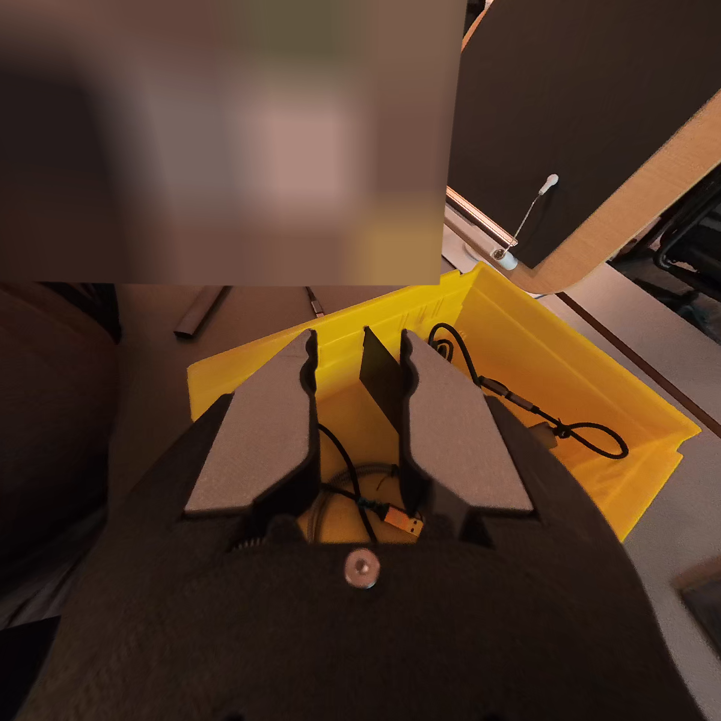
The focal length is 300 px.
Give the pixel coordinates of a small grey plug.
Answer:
(317, 308)

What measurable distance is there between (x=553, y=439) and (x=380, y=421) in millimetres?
149

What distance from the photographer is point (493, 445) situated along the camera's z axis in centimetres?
7.7

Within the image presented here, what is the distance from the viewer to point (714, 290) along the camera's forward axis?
1.320m

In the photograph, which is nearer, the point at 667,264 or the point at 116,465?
the point at 116,465

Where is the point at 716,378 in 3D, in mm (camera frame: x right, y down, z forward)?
(470, 24, 399)

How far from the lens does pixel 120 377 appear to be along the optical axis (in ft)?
0.956

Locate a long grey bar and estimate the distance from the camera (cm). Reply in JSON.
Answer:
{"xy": [199, 316], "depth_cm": 34.0}

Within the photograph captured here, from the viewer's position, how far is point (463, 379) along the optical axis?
0.101 meters

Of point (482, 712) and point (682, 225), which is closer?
point (482, 712)

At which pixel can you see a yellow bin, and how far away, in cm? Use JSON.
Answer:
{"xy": [546, 370], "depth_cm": 28.5}

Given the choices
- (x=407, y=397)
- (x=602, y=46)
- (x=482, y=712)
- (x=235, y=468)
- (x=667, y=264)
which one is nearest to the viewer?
(x=482, y=712)

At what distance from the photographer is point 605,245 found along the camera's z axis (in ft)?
0.972

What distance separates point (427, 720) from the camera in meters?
0.036

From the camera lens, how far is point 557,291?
0.324 meters

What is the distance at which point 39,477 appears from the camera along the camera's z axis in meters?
0.225

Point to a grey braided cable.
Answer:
(362, 470)

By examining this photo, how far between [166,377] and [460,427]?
306mm

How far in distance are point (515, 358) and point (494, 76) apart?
1.155ft

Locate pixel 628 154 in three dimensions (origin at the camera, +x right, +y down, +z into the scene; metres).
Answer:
(0.253, -0.195, 0.286)

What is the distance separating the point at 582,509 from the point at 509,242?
1.160 ft

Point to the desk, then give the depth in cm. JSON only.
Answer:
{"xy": [148, 351], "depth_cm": 31.3}
